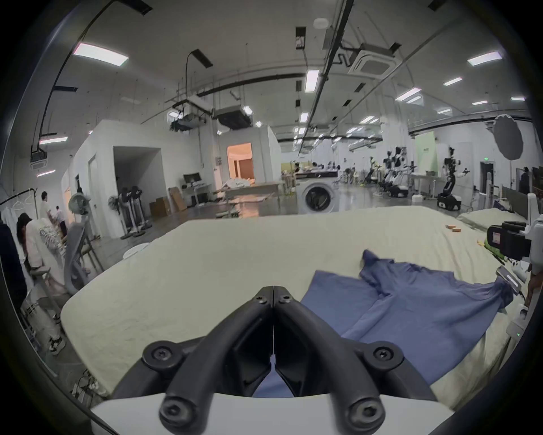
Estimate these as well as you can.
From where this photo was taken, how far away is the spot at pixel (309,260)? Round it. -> 51 centimetres
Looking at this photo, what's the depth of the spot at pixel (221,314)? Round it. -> 31 centimetres
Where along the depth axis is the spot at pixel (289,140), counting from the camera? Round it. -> 776 centimetres
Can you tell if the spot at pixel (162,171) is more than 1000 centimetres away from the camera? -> nope
